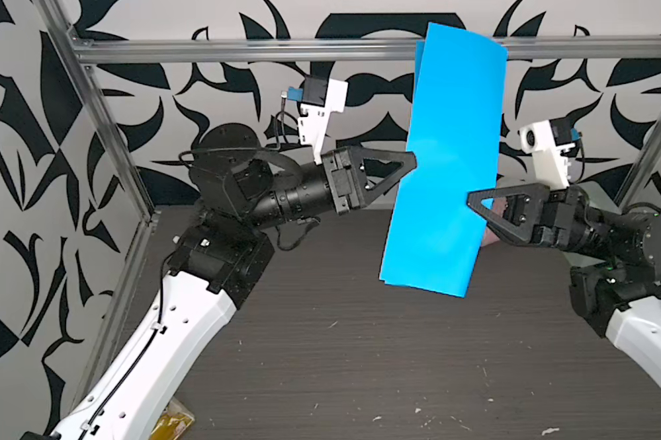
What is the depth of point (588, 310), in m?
0.579
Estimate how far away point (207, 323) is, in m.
0.471
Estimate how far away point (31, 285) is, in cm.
85.9
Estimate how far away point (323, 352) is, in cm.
99.8
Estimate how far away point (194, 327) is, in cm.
46.0
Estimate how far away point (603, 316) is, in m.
0.571
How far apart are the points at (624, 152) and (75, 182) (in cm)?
116.8
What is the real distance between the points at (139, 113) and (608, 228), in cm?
93.2
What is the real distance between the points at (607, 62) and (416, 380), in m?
0.725
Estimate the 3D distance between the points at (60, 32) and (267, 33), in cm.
36.6
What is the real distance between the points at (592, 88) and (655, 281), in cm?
66.4
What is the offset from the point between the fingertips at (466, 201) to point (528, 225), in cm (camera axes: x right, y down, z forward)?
6.5, 2.7, -0.8
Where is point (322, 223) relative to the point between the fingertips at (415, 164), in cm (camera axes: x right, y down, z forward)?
-10.5, 6.5, 1.4
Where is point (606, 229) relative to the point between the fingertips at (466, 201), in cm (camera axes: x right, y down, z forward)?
15.7, 3.0, 1.0
